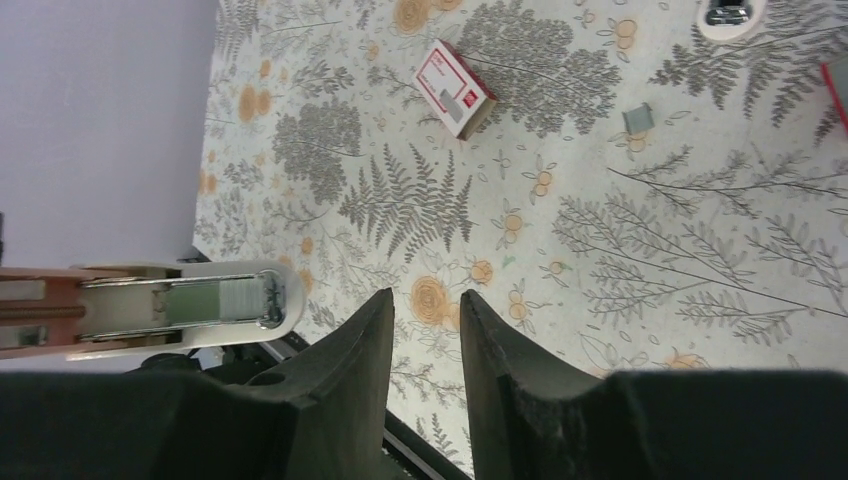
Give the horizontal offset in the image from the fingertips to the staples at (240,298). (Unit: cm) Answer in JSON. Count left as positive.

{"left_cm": 5.7}

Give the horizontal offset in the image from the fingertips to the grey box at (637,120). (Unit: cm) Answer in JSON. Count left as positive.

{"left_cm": -11.9}

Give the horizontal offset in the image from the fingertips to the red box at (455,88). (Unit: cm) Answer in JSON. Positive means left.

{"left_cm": -2.0}

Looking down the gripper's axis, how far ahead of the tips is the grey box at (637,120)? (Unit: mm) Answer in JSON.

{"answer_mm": 128}

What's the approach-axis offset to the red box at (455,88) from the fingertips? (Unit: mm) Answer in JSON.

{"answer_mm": 200}

